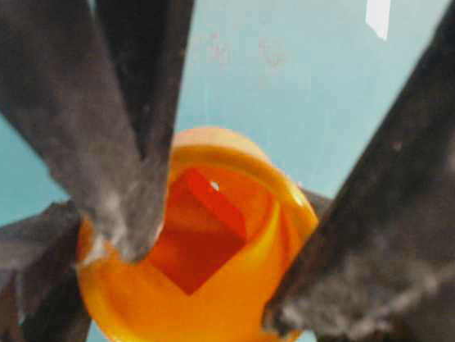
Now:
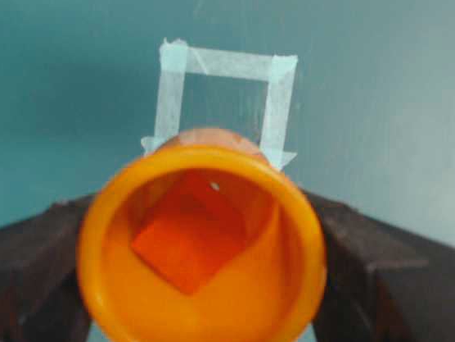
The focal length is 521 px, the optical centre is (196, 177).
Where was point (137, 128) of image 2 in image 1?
hidden
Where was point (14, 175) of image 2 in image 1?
out of view
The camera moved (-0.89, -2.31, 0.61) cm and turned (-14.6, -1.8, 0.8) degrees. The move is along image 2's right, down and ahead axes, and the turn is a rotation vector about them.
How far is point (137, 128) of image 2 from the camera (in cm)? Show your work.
In image 1: hidden, so can't triangulate
Estimated depth ≈ 23.6 cm
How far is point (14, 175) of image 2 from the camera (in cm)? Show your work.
In image 1: out of view, so can't triangulate
Estimated depth ≈ 24.3 cm
